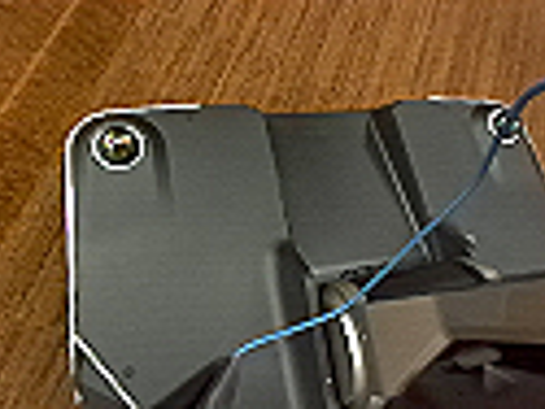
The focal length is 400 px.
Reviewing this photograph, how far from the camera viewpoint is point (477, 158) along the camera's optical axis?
56.7 cm

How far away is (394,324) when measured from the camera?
0.32 meters

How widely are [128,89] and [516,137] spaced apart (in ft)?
2.24

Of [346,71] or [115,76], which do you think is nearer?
[115,76]

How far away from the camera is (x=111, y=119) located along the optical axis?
44.7 centimetres

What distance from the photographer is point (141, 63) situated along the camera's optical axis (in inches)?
30.58

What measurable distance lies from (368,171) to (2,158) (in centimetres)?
60.2

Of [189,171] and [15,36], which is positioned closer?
[189,171]

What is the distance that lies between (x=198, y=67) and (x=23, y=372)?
0.61 meters

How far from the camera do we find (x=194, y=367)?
0.39 meters

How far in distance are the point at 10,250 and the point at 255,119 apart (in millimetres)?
469

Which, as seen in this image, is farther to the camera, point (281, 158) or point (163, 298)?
point (281, 158)

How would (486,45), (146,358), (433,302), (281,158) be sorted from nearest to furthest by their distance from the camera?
(433,302)
(146,358)
(281,158)
(486,45)

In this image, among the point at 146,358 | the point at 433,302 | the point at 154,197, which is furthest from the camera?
the point at 154,197

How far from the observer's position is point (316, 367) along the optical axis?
38.0 cm

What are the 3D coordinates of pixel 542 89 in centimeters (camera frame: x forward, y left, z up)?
(25.3, -17.9, 7.7)

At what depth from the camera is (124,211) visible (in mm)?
428

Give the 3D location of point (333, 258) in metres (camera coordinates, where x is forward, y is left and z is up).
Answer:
(0.481, -0.075, -0.067)

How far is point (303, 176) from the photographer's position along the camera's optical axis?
0.52 m

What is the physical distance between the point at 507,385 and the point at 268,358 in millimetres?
227

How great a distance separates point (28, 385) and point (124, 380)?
0.36 meters

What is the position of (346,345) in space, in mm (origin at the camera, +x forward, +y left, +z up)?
(344, -65, -124)

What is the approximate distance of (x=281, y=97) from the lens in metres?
0.84
